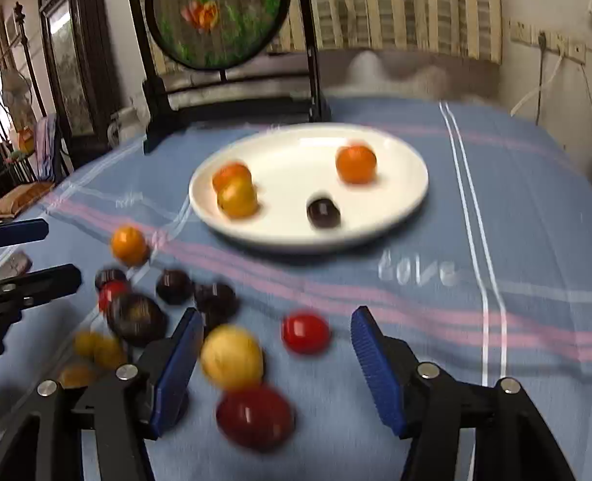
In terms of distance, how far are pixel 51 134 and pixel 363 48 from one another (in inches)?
73.31

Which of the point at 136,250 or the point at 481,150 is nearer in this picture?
the point at 136,250

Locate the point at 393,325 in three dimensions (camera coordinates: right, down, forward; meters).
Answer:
(0.064, 0.056, 0.183)

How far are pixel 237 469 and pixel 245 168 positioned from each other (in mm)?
278

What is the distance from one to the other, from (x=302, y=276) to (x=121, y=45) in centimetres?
171.0

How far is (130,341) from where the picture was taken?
0.598ft

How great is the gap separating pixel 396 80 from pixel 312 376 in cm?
107.2

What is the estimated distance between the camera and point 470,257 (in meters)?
0.216

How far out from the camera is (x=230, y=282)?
0.237 meters

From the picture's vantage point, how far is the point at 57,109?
1328mm

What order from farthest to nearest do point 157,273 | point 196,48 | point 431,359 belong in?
point 196,48 → point 157,273 → point 431,359

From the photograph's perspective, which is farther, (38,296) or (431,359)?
(431,359)

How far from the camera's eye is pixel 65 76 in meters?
1.159

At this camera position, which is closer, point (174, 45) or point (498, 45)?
point (174, 45)

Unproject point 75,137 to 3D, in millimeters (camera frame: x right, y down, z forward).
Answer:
(-1388, -658, 1426)

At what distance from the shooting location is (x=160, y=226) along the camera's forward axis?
1.022 ft

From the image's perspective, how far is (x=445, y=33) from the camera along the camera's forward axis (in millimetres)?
639

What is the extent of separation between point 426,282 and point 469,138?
294 mm

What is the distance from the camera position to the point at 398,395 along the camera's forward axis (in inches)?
2.73

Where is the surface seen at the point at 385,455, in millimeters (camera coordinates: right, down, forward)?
(49, 113, 123)

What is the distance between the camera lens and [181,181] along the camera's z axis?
38.5 centimetres

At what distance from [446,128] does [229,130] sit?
38.6 cm

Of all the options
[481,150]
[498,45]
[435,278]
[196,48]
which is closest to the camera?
[435,278]
